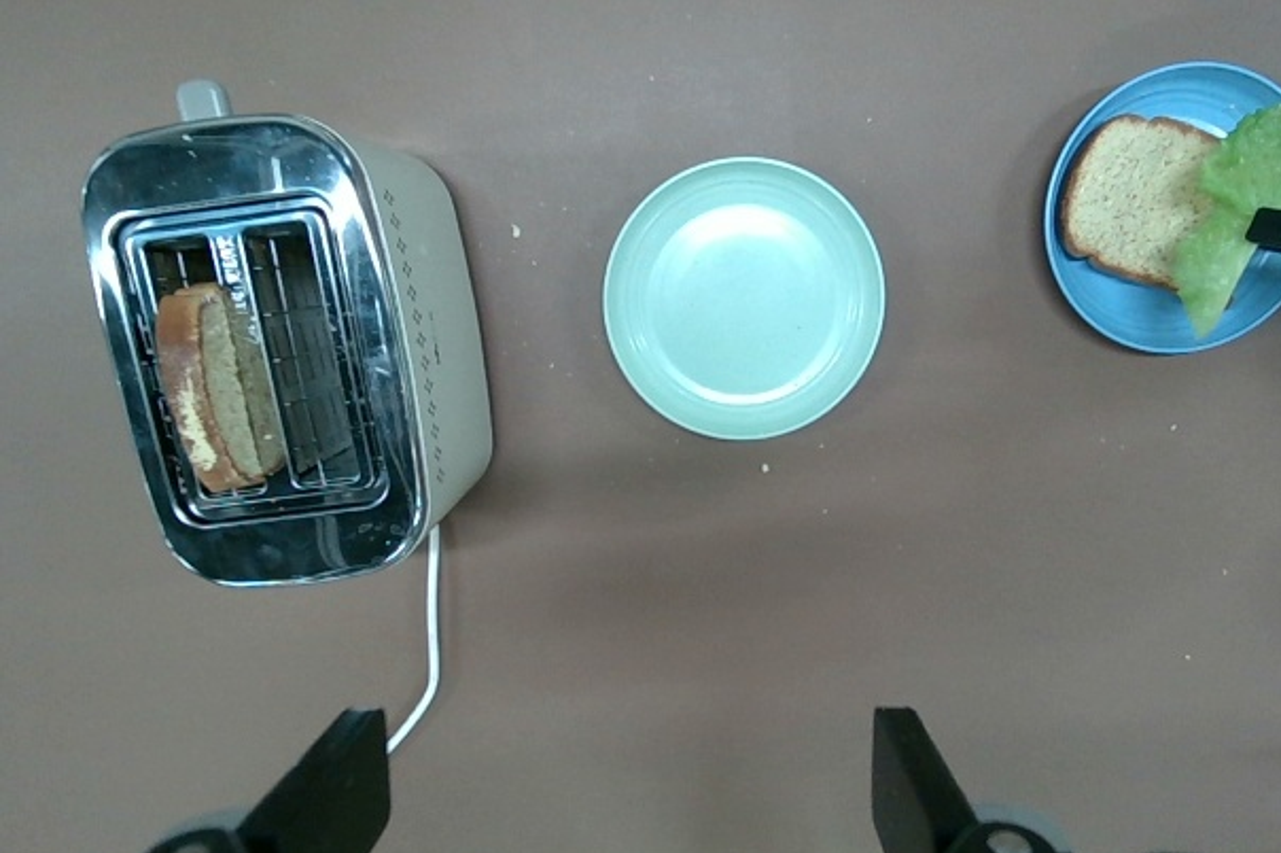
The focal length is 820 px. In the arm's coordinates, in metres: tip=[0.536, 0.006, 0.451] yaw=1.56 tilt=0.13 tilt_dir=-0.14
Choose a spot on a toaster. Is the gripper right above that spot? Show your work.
Toaster: pixel (289, 353)
Going straight down, the gripper lands at: (681, 368)
Gap right in the image: about -0.217 m
Gap up in the image: about 0.036 m
Image right, in the arm's axes = (cos(yaw), sin(yaw)) = (cos(1.56), sin(1.56)) = (0.011, 1.000)
Image up, in the arm's axes = (-sin(yaw), cos(yaw)) = (-1.000, 0.011)
Move = gap right * image right + gap up * image up = -0.217 * (0.011, 1.000) + 0.036 * (-1.000, 0.011) = (-0.038, -0.217) m
New position = tip + move = (0.536, 0.006) + (-0.038, -0.217) = (0.498, -0.211) m
Distance to move = sqrt((-0.038)^2 + (-0.217)^2) = 0.220 m
Lined up (within 0.02 m)? 0.220 >= 0.02, so no
